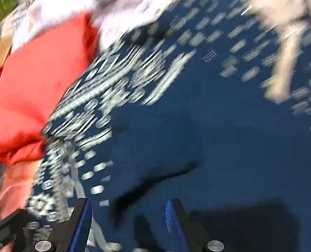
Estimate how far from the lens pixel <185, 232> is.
83 mm or so.
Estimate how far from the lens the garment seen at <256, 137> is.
187 mm or so.
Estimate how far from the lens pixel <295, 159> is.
173 mm or so.
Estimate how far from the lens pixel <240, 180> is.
175 mm or so.
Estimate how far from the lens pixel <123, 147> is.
210 mm or so.
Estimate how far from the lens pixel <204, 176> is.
184 mm or so.
